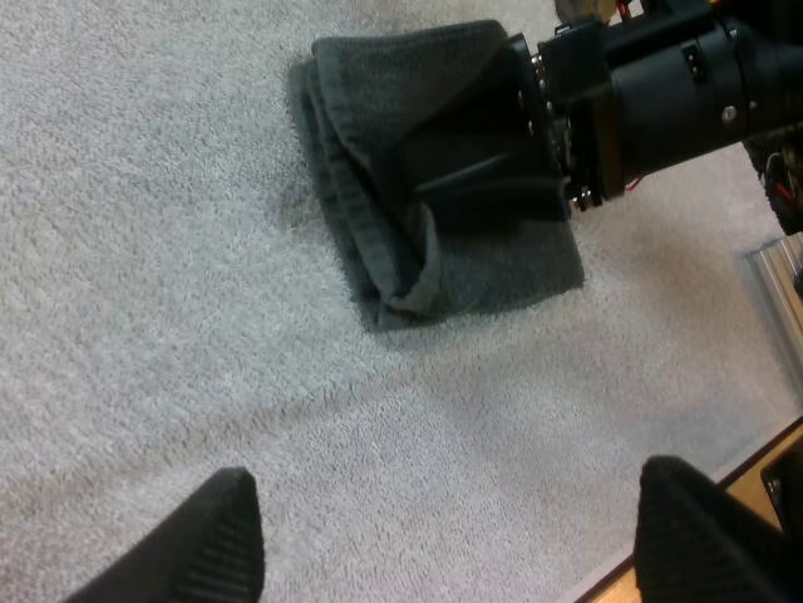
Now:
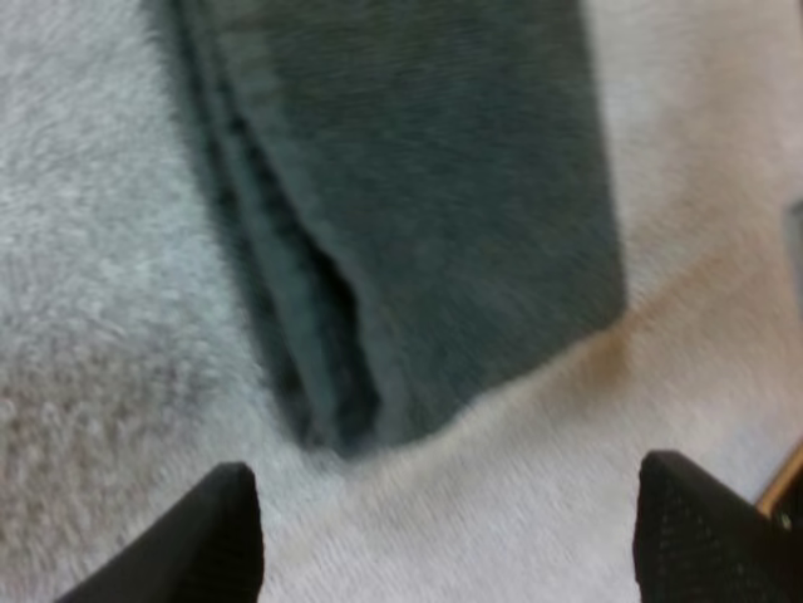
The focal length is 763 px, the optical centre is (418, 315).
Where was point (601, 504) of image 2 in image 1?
[590, 423]
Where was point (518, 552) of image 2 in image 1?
[526, 436]
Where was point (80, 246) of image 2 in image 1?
[260, 216]
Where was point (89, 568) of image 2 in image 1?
[267, 366]
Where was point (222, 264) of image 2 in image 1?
[327, 233]
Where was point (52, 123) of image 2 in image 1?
[246, 161]
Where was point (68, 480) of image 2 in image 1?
[256, 321]
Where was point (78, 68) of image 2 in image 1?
[257, 138]
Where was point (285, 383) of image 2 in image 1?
[363, 297]
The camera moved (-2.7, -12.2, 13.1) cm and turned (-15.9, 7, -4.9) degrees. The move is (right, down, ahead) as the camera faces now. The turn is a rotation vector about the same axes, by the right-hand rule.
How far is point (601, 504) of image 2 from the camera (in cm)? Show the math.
In image 1: (590, 423)
Lens distortion: small
Without the rotation = (590, 423) rotated by (15.9, -7, 4.9) degrees = (493, 220)
Shift in y = 220 - 504 = -284 px
Pixels from centre = 220 - 315 = -95 px
Depth = (focal length * move down - pixels from centre * move ahead) / shift = (763 * (-12.2) - (-95) * 13.1) / (-284) = (-9308.6 - (-1244.5)) / (-284) = -8064.1 / (-284) = 28.4 cm
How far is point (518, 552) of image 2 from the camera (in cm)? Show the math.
In image 1: (526, 436)
Lens distortion: small
Without the rotation = (526, 436) rotated by (15.9, -7, 4.9) degrees = (430, 227)
Shift in y = 227 - 552 = -325 px
Pixels from centre = 227 - 315 = -88 px
Depth = (focal length * move down - pixels from centre * move ahead) / shift = (763 * (-12.2) - (-88) * 13.1) / (-325) = (-9308.6 - (-1152.8)) / (-325) = -8155.8 / (-325) = 25.1 cm
